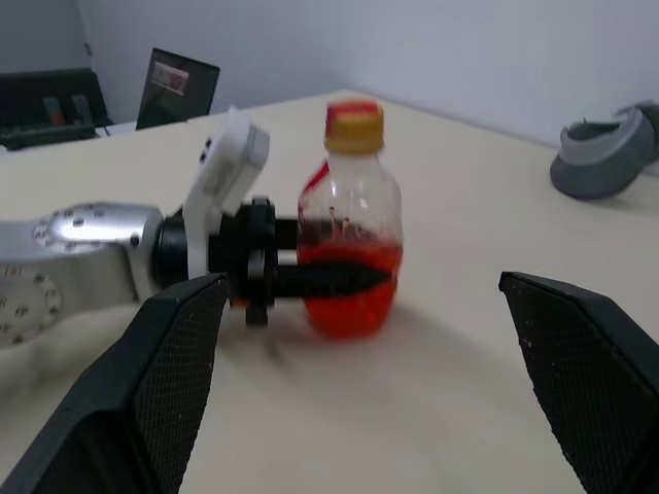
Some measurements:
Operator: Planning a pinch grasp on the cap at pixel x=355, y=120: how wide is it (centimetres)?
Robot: 2.9 cm
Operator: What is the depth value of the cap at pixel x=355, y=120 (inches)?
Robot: 7.8 in
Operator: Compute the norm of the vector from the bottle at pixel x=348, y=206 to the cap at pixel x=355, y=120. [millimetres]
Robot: 47 mm
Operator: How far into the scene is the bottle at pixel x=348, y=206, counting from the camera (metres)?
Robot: 0.223 m
